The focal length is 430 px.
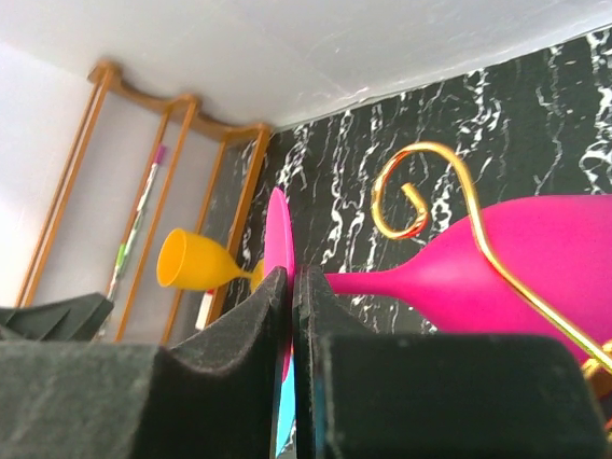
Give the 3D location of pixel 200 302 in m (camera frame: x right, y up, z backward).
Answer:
(-0.204, -0.141, -0.829)

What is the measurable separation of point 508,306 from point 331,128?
1.791ft

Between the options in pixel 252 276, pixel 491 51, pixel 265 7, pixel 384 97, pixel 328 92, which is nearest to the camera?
pixel 491 51

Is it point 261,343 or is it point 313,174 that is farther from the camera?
point 313,174

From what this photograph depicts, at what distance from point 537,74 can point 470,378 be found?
49.6cm

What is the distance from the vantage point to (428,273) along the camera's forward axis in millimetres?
175

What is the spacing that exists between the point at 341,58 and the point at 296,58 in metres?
0.066

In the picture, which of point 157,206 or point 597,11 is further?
point 157,206

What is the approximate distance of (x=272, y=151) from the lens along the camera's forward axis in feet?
2.583

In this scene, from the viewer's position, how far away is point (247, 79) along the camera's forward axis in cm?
67.7

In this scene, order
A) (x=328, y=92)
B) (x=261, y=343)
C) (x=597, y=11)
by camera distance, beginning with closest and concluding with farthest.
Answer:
(x=261, y=343) < (x=597, y=11) < (x=328, y=92)

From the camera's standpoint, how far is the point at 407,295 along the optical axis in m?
0.178

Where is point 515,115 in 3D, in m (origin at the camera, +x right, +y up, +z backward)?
(0.223, 0.121, -0.441)

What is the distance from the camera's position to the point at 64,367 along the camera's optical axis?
32mm

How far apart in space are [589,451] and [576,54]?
19.37 inches

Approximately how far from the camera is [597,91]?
38.5cm

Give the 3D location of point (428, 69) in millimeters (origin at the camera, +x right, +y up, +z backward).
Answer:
(157, 206, -537)

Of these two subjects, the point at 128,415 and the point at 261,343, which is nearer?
the point at 128,415

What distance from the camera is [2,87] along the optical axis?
0.710 metres

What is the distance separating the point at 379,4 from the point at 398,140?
168mm

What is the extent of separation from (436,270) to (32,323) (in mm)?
441

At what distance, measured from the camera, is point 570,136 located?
393 millimetres

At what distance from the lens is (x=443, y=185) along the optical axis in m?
0.487
